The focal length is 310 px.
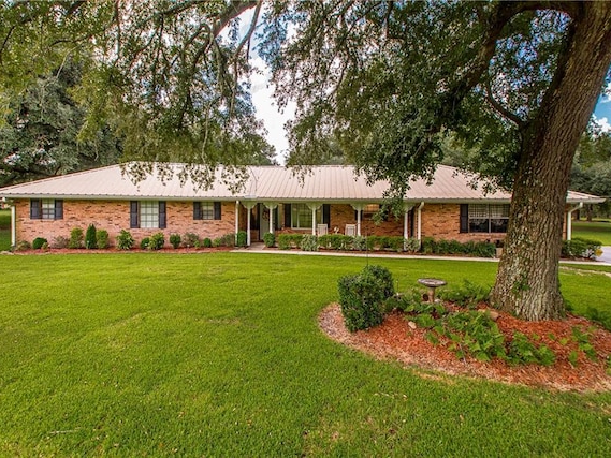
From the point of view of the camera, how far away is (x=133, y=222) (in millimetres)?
13302

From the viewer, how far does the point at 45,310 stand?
17.4ft

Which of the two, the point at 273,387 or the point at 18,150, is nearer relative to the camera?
the point at 273,387

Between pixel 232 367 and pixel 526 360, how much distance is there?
3.35 m

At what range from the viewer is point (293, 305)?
230 inches

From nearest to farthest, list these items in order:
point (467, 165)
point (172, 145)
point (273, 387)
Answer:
point (273, 387)
point (172, 145)
point (467, 165)

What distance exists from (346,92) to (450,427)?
18.6ft

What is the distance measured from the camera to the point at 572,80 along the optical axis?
3910mm

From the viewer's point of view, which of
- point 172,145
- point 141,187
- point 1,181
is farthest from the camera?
point 1,181

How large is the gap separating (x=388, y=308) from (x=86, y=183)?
47.6 feet

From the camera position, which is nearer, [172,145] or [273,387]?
[273,387]

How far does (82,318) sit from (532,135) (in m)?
7.45

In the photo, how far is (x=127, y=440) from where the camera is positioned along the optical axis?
244cm

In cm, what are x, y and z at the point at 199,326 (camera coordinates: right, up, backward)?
(-166, -152, -475)

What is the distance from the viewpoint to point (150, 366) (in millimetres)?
3550

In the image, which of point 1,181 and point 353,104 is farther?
point 1,181

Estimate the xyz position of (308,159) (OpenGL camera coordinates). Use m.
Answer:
(0.06, 1.59, -7.06)

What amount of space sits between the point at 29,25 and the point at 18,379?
476cm

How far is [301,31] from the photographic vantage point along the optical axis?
223 inches

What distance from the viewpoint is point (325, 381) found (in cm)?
330

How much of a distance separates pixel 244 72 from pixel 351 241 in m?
8.52

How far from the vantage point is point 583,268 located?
33.0ft

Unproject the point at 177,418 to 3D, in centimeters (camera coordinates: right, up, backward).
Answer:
(-113, -168, -269)
